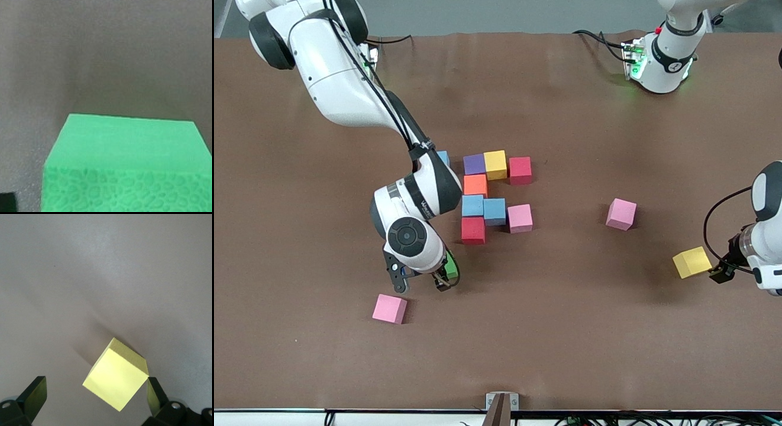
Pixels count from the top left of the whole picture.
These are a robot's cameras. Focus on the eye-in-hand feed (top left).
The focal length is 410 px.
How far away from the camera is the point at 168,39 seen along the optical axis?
0.187 metres

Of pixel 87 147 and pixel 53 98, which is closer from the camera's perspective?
pixel 87 147

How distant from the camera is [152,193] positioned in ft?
0.464

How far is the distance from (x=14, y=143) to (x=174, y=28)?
9.4cm

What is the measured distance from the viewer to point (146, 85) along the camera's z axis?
0.193 metres

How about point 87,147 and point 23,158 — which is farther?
point 23,158

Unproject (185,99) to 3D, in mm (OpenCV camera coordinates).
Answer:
(38, -3, 194)

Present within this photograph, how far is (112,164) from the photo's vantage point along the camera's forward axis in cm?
14.5

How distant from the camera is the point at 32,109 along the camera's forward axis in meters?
0.199

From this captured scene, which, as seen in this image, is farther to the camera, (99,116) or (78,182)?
(99,116)

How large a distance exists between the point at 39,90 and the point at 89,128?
33mm

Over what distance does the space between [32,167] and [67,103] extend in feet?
0.119

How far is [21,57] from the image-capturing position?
19.3 centimetres

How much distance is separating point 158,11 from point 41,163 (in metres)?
0.092

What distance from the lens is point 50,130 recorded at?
20.2cm

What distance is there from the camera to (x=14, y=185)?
0.688ft

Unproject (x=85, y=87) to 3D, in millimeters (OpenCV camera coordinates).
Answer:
(-9, -9, 195)
